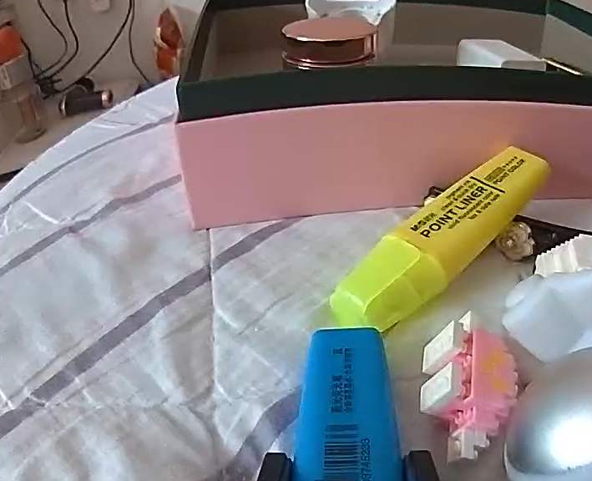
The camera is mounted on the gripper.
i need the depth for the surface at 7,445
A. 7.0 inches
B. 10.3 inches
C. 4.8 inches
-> C
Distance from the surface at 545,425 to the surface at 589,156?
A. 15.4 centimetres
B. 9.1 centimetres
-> A
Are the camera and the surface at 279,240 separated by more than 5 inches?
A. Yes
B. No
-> A
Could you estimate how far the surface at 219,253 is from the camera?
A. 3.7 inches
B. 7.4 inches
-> B
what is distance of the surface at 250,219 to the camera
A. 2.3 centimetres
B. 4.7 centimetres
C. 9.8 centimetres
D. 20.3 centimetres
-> D
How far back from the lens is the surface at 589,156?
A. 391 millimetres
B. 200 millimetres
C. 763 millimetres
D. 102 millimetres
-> B
